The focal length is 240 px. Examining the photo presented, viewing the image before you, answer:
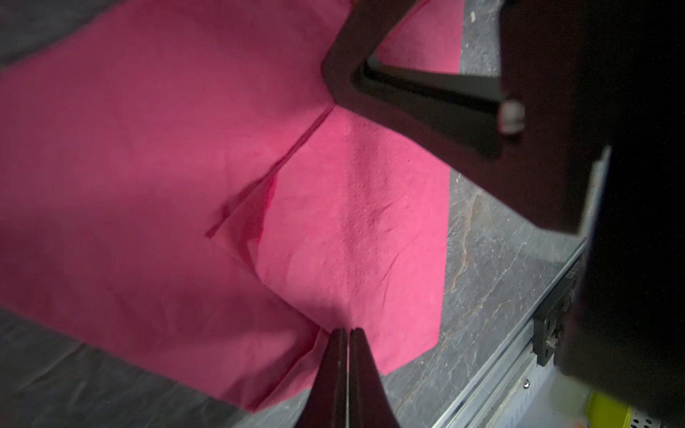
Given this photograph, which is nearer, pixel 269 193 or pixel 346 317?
pixel 269 193

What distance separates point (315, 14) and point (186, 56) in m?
0.04

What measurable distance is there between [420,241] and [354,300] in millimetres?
44

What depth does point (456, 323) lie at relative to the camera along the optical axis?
16.5 cm

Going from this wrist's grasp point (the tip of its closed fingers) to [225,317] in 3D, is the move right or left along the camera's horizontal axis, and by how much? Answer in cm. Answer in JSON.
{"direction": "left", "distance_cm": 4.0}

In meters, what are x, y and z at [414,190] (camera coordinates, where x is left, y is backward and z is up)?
(-0.032, -0.115, 0.007)

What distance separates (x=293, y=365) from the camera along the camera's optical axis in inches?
3.73

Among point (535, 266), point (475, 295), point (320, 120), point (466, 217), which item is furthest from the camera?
point (535, 266)

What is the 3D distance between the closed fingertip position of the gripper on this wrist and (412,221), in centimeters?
6.0

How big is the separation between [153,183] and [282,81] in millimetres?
47

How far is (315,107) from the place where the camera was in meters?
0.09

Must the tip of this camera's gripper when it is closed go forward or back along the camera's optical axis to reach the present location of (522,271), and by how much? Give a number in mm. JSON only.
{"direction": "forward", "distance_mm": 121}

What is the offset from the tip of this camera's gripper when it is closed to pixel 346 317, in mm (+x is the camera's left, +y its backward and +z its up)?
(-1, -10, 6)

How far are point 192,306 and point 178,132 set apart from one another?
0.05 meters

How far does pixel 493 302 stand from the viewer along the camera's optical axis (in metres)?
0.19

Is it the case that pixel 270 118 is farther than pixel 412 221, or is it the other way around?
pixel 412 221

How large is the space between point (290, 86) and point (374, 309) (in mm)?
94

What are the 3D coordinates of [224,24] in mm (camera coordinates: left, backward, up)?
(35, -68, 49)

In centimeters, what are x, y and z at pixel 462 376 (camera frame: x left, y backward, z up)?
(-8.7, -18.1, -12.0)

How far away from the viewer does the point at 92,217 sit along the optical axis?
0.195 feet

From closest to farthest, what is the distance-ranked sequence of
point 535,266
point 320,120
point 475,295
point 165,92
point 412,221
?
1. point 165,92
2. point 320,120
3. point 412,221
4. point 475,295
5. point 535,266

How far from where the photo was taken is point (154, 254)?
67 mm

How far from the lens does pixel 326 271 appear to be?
0.317 feet

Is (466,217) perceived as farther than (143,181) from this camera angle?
Yes

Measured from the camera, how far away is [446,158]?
0.06 metres

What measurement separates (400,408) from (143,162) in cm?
17.1

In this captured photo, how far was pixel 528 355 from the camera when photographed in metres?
0.26
